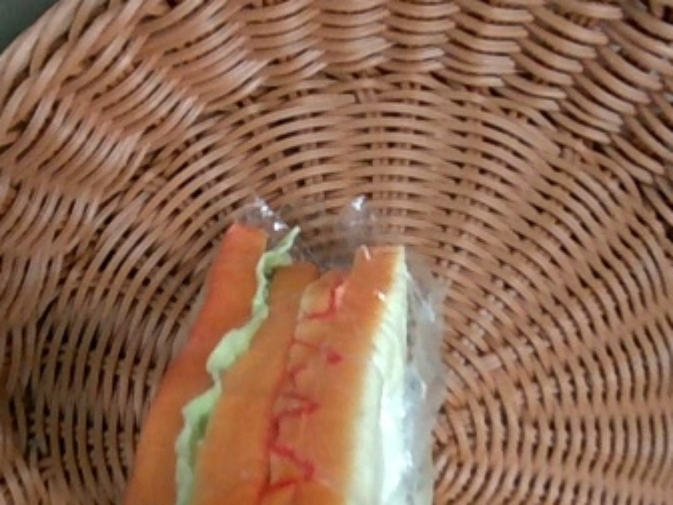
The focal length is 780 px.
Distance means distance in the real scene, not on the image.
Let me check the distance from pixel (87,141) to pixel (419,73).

Best guess: 9.9 cm.

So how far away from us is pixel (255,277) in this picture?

Its depth is about 19.9 cm.

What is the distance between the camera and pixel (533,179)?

Close to 24.6 cm.

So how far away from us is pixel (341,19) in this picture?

Roughly 22.3 cm.

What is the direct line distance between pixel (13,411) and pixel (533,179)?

Looks like 17.4 cm.

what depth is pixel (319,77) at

Somewhere near 23.9 cm.

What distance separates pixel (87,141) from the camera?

Depth: 21.3 cm.

